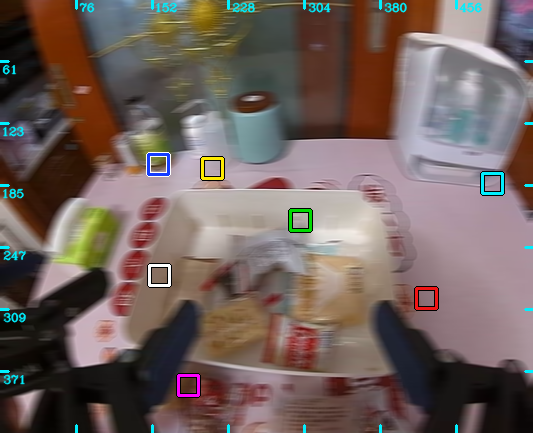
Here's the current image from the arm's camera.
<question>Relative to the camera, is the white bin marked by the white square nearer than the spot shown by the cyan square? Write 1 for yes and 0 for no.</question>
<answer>1</answer>
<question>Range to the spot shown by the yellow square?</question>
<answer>57.5 centimetres.</answer>
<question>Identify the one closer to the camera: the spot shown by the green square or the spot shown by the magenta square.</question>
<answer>The spot shown by the magenta square.</answer>
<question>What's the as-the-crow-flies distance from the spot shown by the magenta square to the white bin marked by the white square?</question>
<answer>15.9 centimetres.</answer>
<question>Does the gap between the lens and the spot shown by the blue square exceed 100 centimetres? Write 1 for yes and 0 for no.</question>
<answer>0</answer>
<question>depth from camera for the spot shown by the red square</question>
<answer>31.6 centimetres.</answer>
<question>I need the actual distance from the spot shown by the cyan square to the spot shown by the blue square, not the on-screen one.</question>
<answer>82.6 centimetres.</answer>
